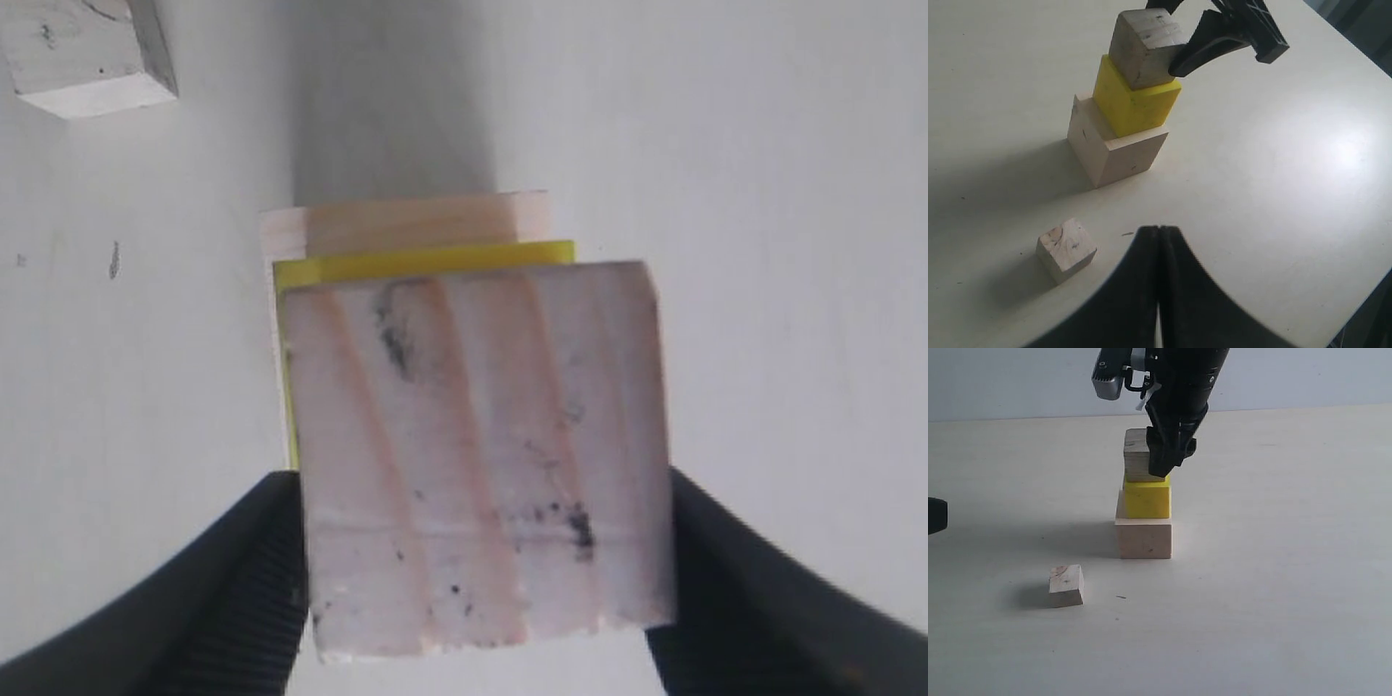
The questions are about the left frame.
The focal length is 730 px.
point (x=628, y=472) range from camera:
10 centimeters
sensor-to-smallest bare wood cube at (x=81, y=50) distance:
24 centimeters
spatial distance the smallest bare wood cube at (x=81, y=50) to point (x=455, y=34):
14 centimeters
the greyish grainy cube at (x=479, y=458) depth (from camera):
10 centimeters
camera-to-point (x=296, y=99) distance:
28 centimeters
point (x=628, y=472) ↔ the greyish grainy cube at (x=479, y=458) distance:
2 centimeters
